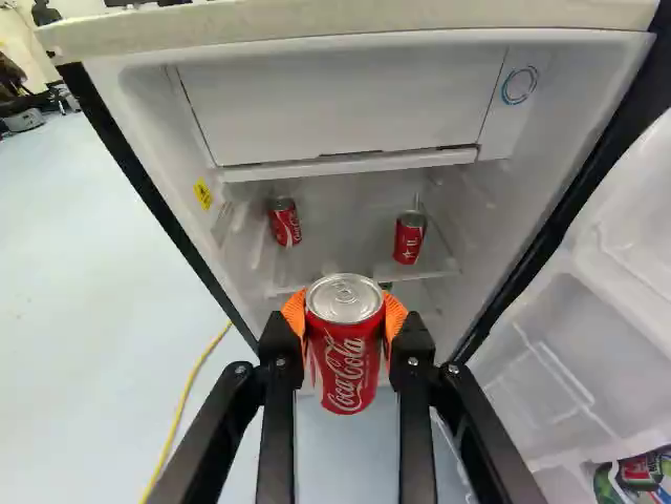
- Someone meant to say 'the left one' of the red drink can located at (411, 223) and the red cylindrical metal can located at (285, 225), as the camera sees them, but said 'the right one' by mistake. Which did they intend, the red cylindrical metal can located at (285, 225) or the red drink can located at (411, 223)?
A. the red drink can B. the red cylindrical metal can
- B.
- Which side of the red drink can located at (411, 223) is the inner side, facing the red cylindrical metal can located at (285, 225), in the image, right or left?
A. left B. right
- A.
